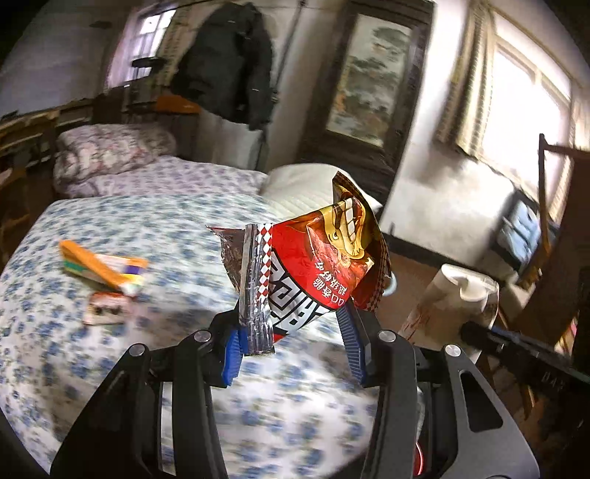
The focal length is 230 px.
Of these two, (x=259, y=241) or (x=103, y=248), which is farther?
(x=103, y=248)

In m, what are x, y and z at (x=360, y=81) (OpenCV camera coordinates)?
(0.368, -0.879, 1.045)

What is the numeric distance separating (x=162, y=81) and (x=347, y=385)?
2345 mm

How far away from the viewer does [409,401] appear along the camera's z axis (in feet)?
0.142

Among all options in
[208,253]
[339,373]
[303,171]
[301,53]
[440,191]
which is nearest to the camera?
[339,373]

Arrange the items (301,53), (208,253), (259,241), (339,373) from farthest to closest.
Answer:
1. (301,53)
2. (208,253)
3. (339,373)
4. (259,241)

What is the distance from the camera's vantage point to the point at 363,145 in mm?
1167

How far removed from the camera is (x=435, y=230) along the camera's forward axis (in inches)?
56.97

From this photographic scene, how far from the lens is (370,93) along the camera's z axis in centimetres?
105.5

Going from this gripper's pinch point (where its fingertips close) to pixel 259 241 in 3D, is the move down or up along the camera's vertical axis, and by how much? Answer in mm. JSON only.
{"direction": "up", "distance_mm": 32}

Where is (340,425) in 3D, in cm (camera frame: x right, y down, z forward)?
(3.5, 14.7, 12.7)

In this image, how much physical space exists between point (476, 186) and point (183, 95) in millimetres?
1892

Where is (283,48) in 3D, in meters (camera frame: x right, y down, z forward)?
(-0.074, -1.129, 1.027)

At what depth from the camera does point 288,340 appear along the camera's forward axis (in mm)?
194

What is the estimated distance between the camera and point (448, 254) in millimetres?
1477

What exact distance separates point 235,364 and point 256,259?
0.042 m

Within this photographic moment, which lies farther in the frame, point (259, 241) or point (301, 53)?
point (301, 53)

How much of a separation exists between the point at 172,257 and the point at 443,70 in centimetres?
177.0

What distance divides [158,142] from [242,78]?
0.692 metres

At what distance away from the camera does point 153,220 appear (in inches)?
12.29

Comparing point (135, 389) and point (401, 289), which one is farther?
point (401, 289)

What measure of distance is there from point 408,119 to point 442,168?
1.567ft

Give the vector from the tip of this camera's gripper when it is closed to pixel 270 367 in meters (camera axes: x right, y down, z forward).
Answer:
(-0.021, 0.075, 0.035)

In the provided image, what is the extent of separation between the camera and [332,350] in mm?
194

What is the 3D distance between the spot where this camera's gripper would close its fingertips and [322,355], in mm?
97

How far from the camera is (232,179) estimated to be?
3.733 ft

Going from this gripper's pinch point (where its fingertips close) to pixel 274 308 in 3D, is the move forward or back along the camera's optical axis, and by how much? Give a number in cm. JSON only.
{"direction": "back", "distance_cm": 3.9}
